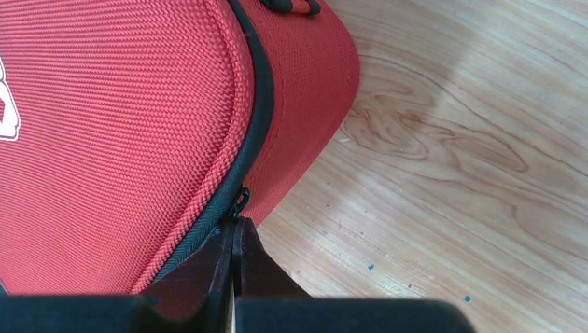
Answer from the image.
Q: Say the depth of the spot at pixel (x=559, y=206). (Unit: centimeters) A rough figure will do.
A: 17 cm
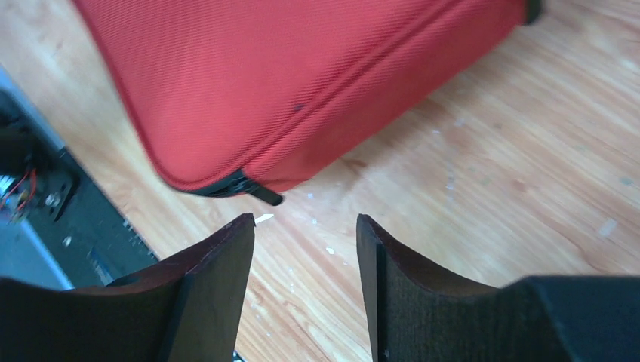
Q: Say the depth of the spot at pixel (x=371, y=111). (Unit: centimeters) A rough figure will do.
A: 18 cm
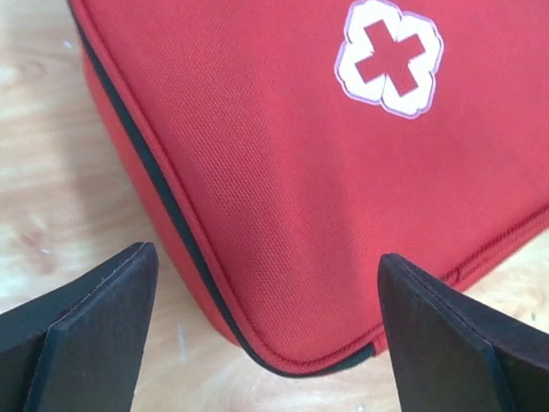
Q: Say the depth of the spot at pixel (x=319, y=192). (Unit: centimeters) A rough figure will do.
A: 22 cm
